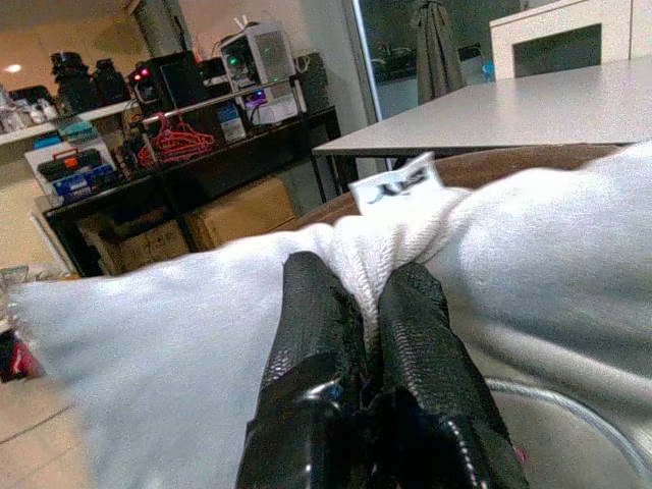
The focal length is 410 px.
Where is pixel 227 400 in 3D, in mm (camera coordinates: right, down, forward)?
(-22, 38, 97)

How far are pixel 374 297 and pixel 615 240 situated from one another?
0.051m

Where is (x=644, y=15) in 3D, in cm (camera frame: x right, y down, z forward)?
(71.9, -50.2, 91.5)

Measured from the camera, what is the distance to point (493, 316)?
99 mm

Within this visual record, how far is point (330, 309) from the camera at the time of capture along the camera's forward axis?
0.231ft

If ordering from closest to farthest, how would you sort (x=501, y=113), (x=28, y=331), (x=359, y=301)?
(x=359, y=301), (x=28, y=331), (x=501, y=113)

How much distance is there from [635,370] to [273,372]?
0.251ft

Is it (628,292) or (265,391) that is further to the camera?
(628,292)

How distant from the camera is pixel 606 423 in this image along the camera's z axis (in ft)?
0.296

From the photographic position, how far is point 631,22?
3.055 feet

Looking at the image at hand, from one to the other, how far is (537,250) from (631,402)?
37 millimetres

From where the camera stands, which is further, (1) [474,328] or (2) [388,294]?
(1) [474,328]

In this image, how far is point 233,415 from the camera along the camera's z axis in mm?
96

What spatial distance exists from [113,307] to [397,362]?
0.264 feet

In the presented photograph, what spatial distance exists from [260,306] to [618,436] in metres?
0.086

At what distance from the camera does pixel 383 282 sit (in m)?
0.085

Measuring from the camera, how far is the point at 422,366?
0.201 feet

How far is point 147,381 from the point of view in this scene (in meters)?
0.102

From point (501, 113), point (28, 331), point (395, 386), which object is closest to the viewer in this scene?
point (395, 386)

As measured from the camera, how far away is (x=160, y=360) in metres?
0.102

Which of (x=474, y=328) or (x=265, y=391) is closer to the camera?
(x=265, y=391)

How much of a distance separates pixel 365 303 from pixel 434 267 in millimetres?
30

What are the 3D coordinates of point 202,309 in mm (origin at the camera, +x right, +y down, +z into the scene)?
(-31, 17, 105)
